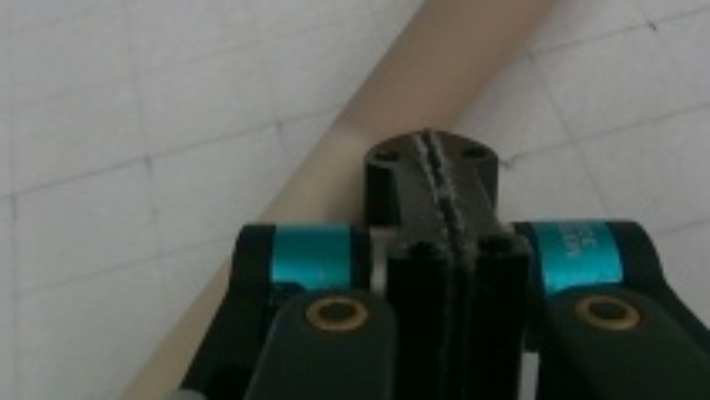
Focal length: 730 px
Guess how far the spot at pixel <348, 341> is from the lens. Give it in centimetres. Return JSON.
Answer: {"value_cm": 6.3}
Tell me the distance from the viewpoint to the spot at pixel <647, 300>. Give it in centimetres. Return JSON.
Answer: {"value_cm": 6.8}
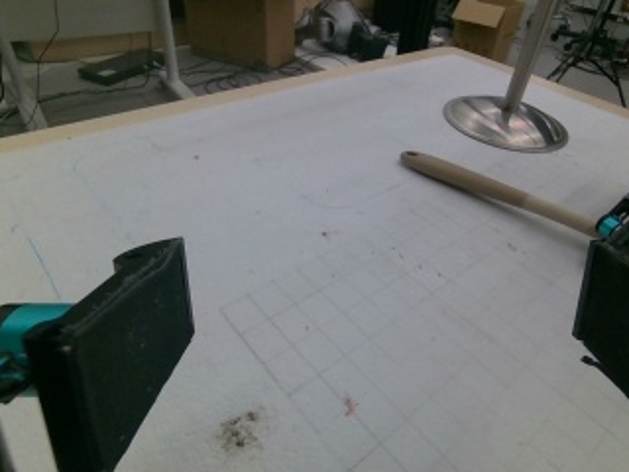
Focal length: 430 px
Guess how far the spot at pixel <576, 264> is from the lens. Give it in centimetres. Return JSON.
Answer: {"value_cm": 31.5}
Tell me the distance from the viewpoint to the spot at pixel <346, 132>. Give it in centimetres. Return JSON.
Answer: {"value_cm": 45.8}
